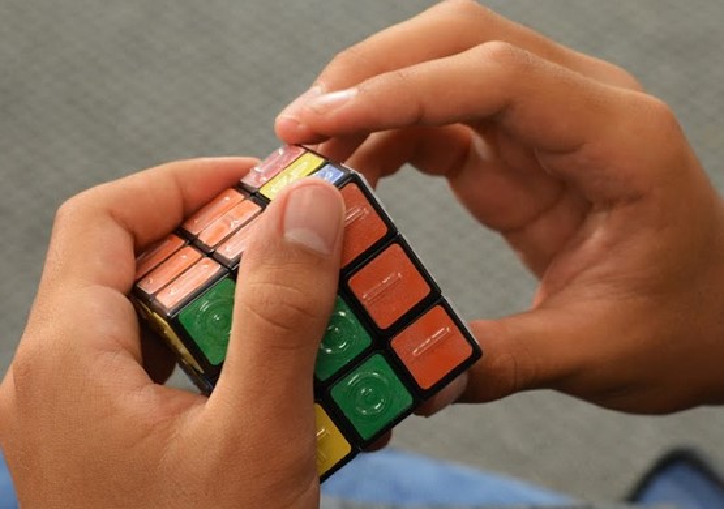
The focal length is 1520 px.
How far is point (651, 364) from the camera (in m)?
0.48
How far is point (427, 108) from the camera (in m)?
0.45
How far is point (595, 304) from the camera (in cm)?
47.0
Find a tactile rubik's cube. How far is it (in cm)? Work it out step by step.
Pixel: (363, 323)
Endpoints: (170, 236), (454, 375)
Span in pixels = √((454 − 170)² + (375 − 236)²) = 316 px
True span ≈ 8.2 cm
Depth = focal length × true span / span in pixels = 1520 × 8.2 / 316 = 39.4 cm
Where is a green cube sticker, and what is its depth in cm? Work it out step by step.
Pixel: (210, 320)
Endpoints: (209, 362), (217, 283)
Span in pixels = √((217 − 209)² + (362 − 283)²) = 79 px
True span ≈ 2.0 cm
Depth = focal length × true span / span in pixels = 1520 × 2.0 / 79 = 38.5 cm
